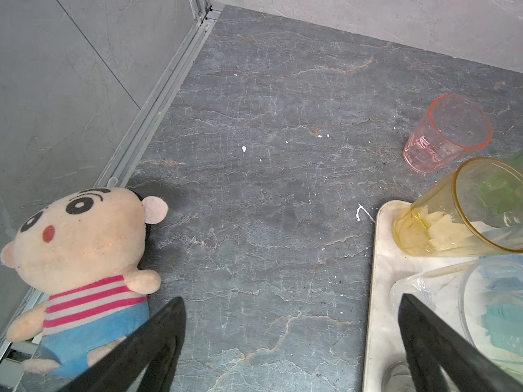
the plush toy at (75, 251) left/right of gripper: left
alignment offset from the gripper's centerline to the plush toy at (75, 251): 20.5 cm to the left and 5.4 cm down
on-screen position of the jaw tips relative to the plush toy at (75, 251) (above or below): below
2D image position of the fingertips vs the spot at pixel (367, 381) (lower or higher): higher
